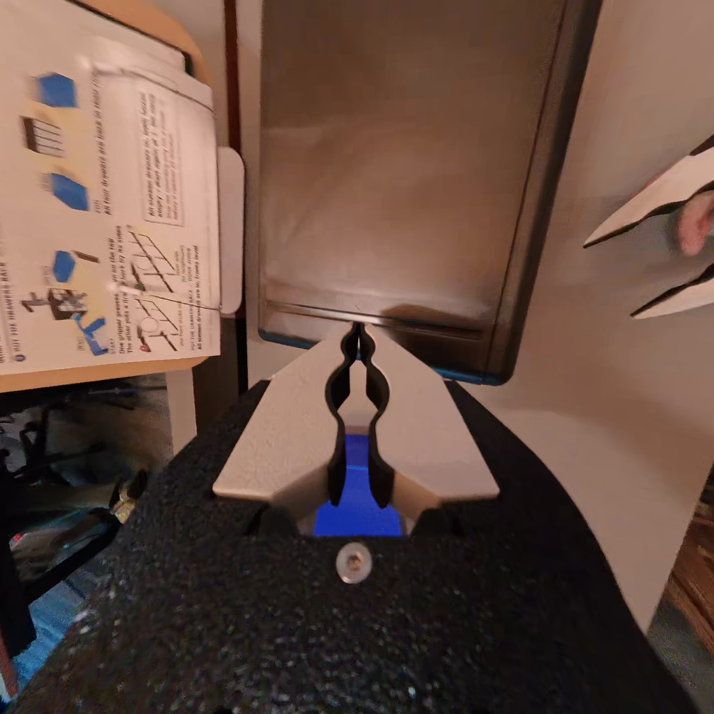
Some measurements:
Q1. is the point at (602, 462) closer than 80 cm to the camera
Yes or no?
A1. Yes.

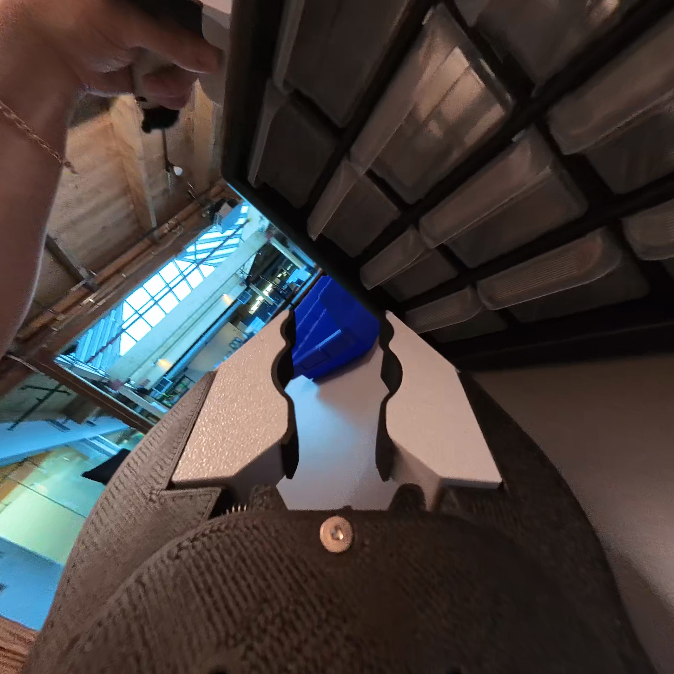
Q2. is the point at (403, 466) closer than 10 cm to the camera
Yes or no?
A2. Yes.

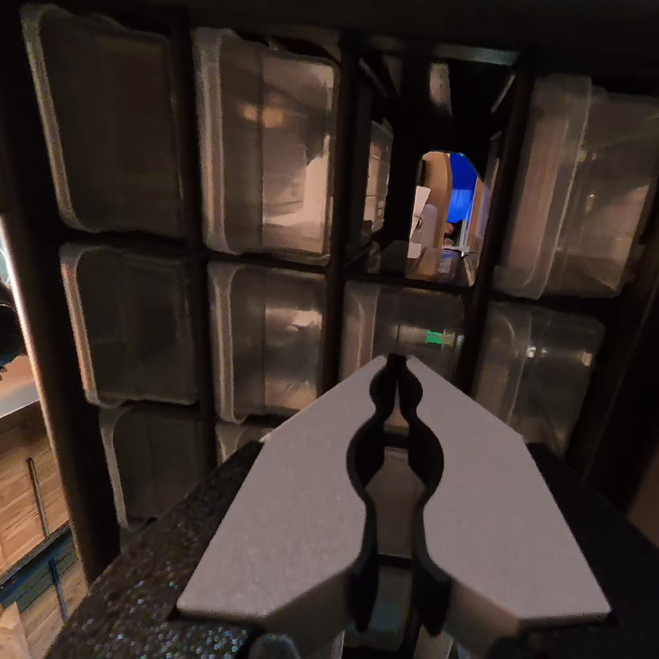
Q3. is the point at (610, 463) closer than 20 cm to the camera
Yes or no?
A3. Yes.

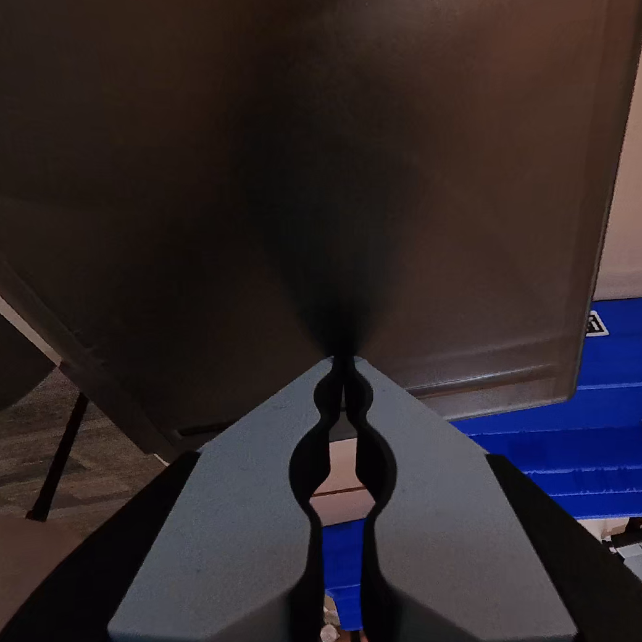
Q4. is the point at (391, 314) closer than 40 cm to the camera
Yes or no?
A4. Yes.

